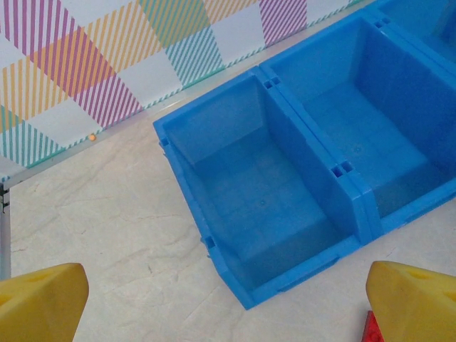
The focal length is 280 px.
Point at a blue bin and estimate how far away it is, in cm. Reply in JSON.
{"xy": [278, 208], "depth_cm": 38.1}
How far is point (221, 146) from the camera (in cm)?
43.4
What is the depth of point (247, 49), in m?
0.524
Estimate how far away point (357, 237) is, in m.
0.291
